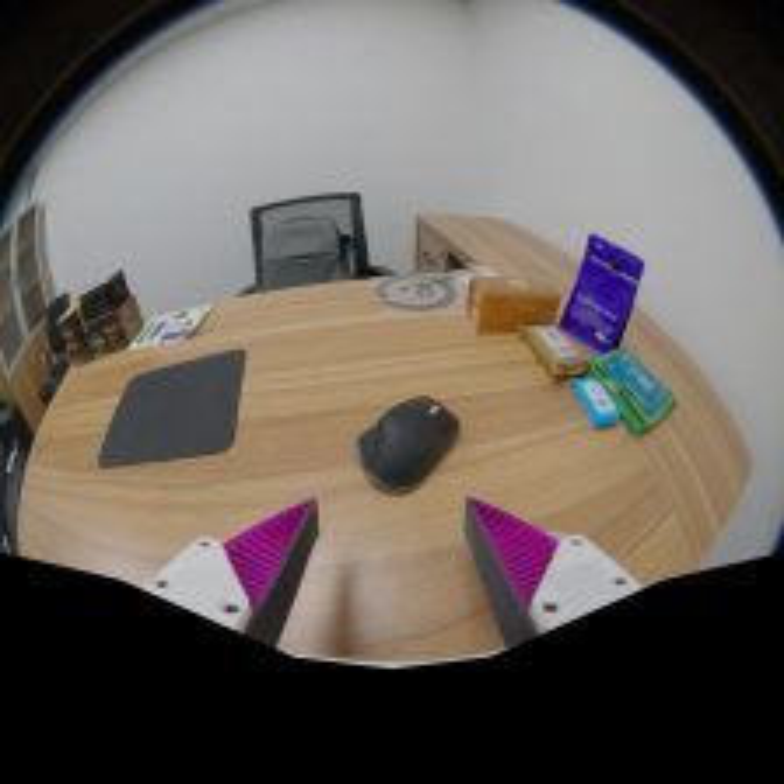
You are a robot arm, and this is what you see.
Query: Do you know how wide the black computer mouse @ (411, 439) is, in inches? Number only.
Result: 2.8
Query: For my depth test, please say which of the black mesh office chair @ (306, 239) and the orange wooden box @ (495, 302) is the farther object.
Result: black mesh office chair
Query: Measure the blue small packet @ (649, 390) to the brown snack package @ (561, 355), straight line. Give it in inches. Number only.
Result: 6.4
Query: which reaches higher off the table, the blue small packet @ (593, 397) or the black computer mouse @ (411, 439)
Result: black computer mouse
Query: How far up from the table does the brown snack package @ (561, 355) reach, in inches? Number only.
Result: 1.4
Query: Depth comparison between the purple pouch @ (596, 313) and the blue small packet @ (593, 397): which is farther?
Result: purple pouch
